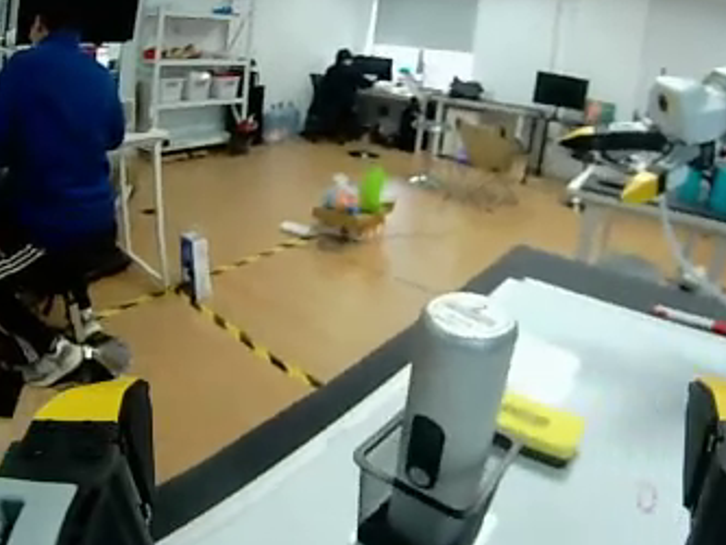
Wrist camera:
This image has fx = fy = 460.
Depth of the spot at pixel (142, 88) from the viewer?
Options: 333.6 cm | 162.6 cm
162.6 cm
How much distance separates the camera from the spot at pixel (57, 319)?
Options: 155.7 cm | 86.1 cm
155.7 cm
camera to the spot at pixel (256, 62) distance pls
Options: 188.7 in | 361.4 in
188.7 in
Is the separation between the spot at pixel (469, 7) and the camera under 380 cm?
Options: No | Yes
No
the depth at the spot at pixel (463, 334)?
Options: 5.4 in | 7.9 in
7.9 in
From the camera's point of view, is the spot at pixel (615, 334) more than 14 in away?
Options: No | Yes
Yes
